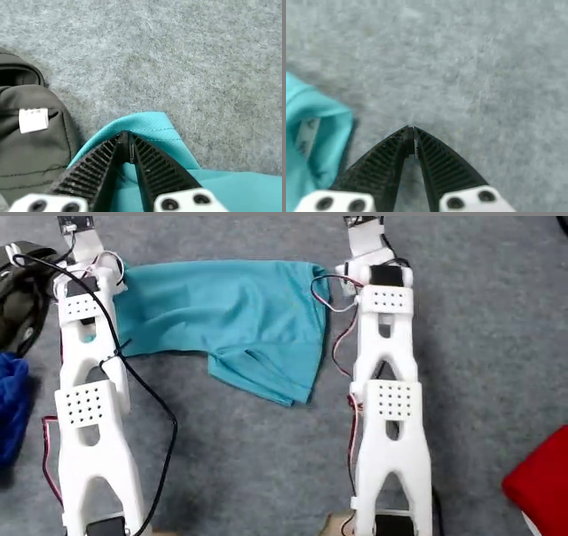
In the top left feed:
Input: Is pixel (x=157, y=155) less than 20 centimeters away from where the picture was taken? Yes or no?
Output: yes
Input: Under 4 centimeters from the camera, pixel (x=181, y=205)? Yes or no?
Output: no
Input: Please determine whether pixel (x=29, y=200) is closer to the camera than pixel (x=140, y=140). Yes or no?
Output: yes
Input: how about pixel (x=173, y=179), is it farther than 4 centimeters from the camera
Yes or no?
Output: yes
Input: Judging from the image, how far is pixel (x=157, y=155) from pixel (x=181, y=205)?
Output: It's about 3.5 centimeters.
